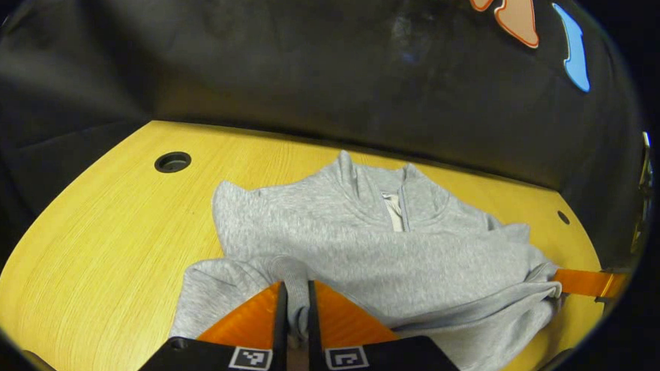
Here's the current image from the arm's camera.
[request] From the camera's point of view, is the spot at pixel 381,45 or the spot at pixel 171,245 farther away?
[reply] That would be the spot at pixel 381,45.
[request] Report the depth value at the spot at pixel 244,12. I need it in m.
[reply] Approximately 0.22 m.
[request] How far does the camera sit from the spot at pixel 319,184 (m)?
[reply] 0.28 m from the camera.
